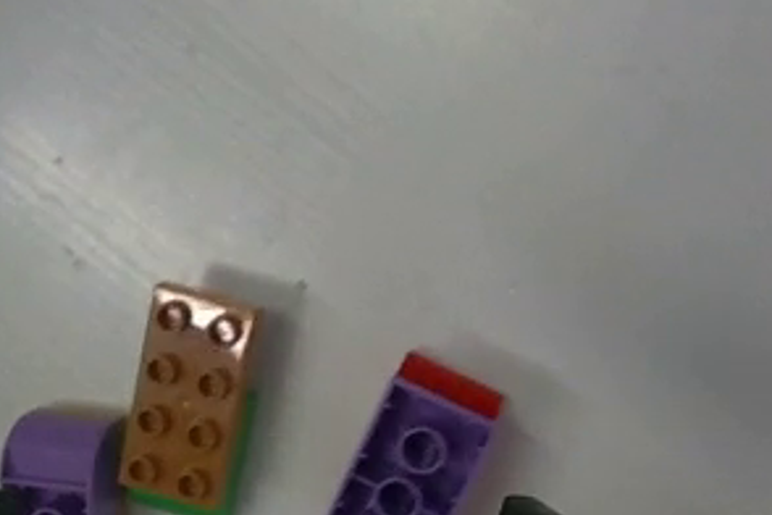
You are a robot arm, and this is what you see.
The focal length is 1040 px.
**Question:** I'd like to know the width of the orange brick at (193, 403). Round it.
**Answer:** Roughly 4 centimeters.

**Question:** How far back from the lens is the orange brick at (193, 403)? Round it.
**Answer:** Roughly 31 centimeters.

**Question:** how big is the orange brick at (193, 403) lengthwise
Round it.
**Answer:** Roughly 7 centimeters.

